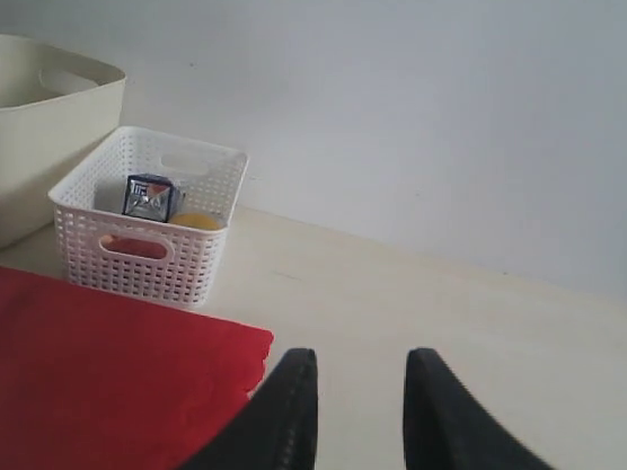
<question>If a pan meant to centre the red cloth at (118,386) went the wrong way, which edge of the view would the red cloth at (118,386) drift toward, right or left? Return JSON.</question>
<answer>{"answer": "left"}</answer>
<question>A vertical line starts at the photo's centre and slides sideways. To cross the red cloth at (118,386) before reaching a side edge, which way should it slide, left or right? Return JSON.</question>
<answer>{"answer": "left"}</answer>
